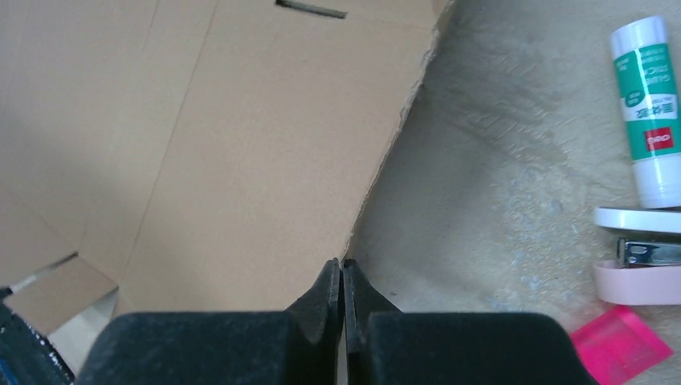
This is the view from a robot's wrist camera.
To get to the pink packet at pixel (622,345), does the glue stick at pixel (649,112) need to travel up or down in the frame? down
In the picture, does the path from the pink stapler at pixel (638,265) to the pink packet at pixel (622,345) go down or up? down
Which way along the left-right axis of the frame is the hand from the pink stapler at pixel (638,265)? left
Is the glue stick at pixel (649,112) right or left of the gripper's fingertips from this viewpoint? right
left or right: which way should the pink packet at pixel (622,345) move to be centred horizontally in the shot? left
